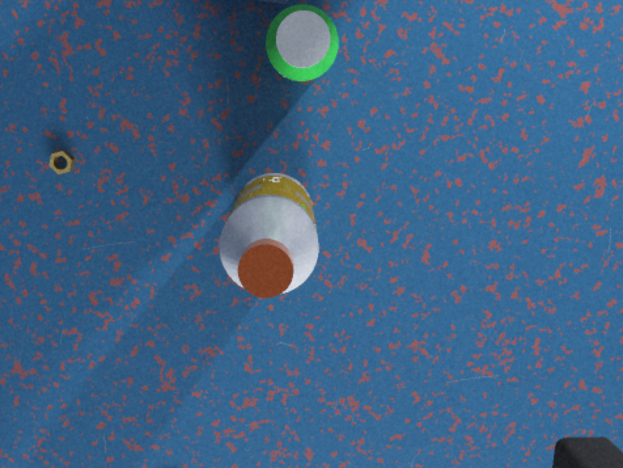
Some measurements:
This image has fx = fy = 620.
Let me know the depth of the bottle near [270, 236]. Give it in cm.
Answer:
approx. 34.7cm
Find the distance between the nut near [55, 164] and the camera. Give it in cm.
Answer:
approx. 46.8cm
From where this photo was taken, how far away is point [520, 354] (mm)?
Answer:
approx. 522mm
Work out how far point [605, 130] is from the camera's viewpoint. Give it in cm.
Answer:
approx. 48.1cm
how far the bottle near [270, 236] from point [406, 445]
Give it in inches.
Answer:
approx. 11.2in
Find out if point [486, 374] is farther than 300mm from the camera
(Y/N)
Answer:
Y
